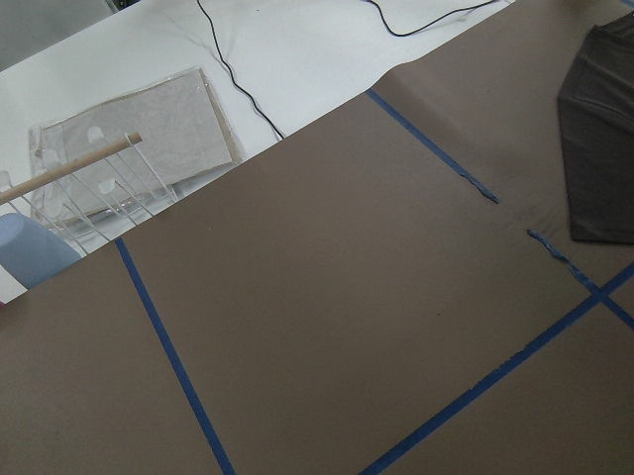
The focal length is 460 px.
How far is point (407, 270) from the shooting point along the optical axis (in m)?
0.518

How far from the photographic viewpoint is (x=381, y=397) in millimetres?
454

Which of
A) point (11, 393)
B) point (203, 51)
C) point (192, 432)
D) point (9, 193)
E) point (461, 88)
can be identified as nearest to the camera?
point (192, 432)

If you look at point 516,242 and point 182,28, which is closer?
point 516,242

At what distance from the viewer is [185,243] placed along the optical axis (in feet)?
1.906

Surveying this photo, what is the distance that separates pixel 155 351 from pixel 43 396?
0.131m

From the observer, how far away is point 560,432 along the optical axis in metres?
0.414

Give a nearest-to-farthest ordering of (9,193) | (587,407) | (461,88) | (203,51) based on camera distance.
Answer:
1. (587,407)
2. (9,193)
3. (461,88)
4. (203,51)

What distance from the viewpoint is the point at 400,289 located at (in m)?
0.507

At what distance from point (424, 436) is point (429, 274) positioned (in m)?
0.168

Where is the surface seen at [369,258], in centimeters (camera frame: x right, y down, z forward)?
(6.1, 2.1, 53.2)

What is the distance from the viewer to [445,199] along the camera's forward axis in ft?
1.825

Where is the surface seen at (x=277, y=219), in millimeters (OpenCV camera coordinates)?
(-50, -26, 579)

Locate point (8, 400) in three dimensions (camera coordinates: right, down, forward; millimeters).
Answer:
(-344, 179, 510)

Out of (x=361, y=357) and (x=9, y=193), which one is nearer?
(x=361, y=357)

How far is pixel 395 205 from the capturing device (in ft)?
1.847

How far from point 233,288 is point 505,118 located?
41.3cm

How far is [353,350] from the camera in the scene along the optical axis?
48.1cm

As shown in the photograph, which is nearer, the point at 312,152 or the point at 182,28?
the point at 312,152

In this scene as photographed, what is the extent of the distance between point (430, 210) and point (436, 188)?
1.29 inches

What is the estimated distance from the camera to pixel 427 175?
578 mm

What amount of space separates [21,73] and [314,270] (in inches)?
34.80

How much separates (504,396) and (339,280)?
0.668 feet
